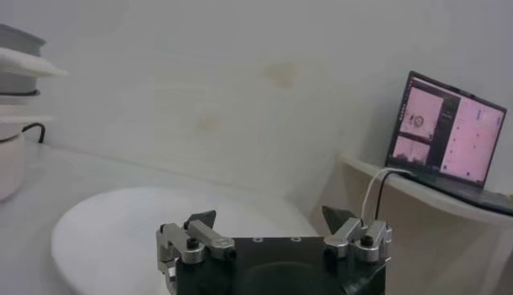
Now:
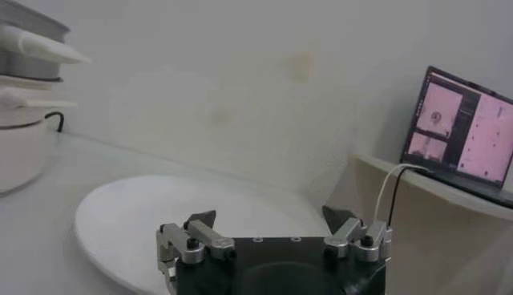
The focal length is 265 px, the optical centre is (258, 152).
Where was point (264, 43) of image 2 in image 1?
[249, 50]
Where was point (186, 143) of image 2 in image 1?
[172, 152]
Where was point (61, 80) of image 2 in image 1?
[38, 93]
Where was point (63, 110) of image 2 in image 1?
[43, 122]
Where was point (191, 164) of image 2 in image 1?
[178, 173]
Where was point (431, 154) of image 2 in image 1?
[415, 156]
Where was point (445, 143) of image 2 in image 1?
[428, 146]
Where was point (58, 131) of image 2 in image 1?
[40, 142]
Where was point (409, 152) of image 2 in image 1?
[394, 155]
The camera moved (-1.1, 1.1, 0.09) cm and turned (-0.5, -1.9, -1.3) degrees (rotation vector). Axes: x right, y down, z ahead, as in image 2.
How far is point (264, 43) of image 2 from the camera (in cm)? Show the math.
Match in image 1: (249, 50)
Lens distortion: small
With the camera's turn undone = (249, 50) rotated by (0.5, 1.9, 1.3) degrees = (260, 47)
Parallax in x = 260 − 264 = -4 px, too small to triangulate
Estimated depth ≈ 66.5 cm
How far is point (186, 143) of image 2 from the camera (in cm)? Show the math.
Match in image 1: (172, 152)
Lens distortion: small
With the camera's turn undone = (172, 152) rotated by (0.5, 1.9, 1.3) degrees = (182, 148)
Parallax in y = 148 − 143 = 5 px, too small to triangulate
Estimated depth ≈ 68.4 cm
